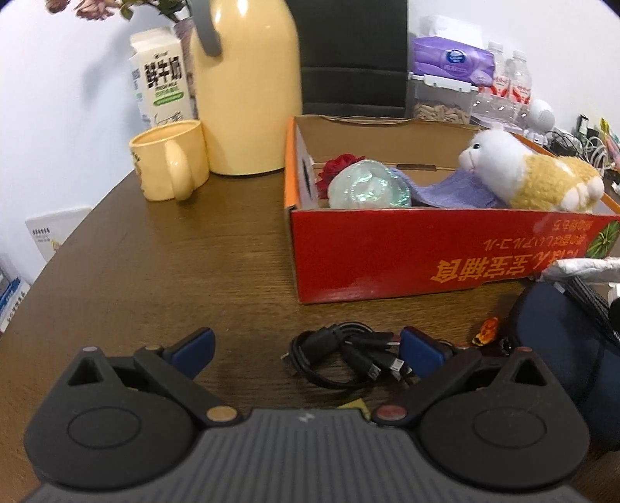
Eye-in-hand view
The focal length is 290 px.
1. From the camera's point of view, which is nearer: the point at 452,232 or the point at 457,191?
point at 452,232
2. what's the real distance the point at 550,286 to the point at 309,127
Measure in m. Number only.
0.295
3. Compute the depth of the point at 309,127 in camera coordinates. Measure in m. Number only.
0.319
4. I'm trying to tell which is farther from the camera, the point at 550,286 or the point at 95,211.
point at 95,211
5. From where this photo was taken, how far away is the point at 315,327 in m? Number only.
0.176
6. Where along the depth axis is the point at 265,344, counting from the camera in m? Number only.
0.167
